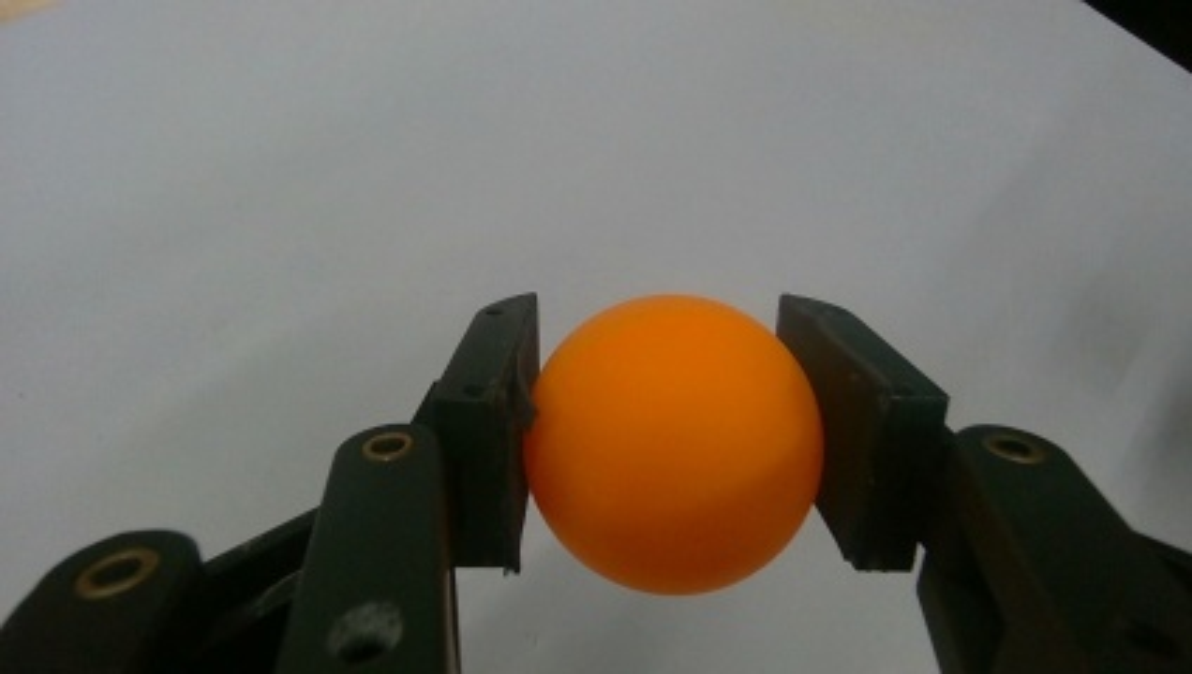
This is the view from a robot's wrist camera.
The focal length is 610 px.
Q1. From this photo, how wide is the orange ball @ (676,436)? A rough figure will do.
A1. 0.04 meters

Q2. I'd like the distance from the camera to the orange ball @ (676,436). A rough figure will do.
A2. 0.08 meters

